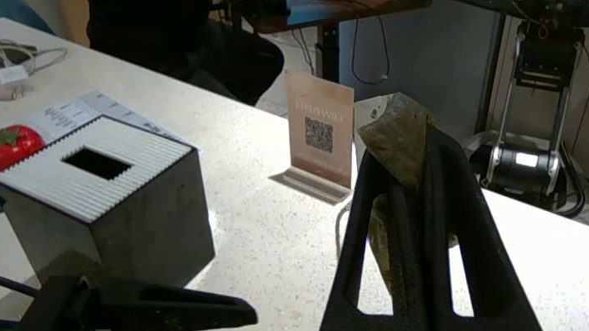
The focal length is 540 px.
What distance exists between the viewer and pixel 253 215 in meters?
0.689

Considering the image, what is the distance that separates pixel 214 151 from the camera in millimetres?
819

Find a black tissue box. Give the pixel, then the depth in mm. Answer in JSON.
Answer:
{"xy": [102, 197], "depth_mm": 494}

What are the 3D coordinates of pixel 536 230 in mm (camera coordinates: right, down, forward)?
(299, 81, 626)

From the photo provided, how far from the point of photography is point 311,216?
67.8cm

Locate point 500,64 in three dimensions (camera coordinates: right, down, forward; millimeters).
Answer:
(697, -342, 1726)

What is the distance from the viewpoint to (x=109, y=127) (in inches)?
23.18

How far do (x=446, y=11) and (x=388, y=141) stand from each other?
1.744 meters

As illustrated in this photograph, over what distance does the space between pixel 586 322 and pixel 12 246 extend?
0.661 metres

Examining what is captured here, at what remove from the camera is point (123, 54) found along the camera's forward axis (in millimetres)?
1397

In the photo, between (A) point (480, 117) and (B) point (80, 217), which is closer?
(B) point (80, 217)

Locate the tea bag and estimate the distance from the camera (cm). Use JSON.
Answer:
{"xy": [393, 130], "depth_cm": 12.3}

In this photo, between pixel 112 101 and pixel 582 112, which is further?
pixel 582 112

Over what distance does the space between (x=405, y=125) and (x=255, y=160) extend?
26.50 inches

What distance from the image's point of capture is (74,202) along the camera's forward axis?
1.608 feet

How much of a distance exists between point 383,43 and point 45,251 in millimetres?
1551

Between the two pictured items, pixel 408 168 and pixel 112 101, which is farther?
pixel 112 101

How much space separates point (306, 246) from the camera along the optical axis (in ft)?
2.099

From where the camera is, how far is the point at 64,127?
0.900m

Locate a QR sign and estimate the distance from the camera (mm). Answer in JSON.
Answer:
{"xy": [321, 131], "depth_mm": 685}
